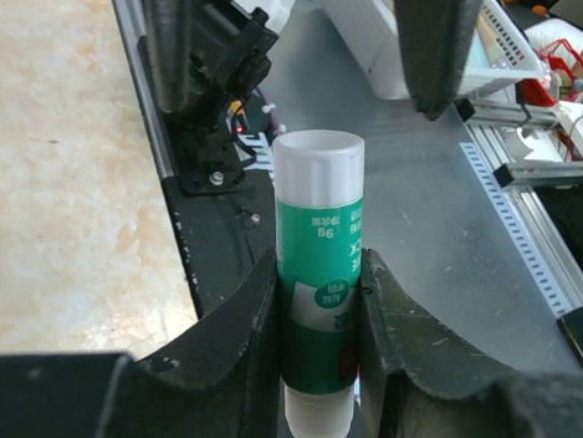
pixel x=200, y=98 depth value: 50.2cm.
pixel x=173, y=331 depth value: 43.3cm.
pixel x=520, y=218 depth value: 76.9cm.
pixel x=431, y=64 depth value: 10.9cm.
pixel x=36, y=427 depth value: 3.3cm.
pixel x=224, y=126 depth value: 55.8cm.
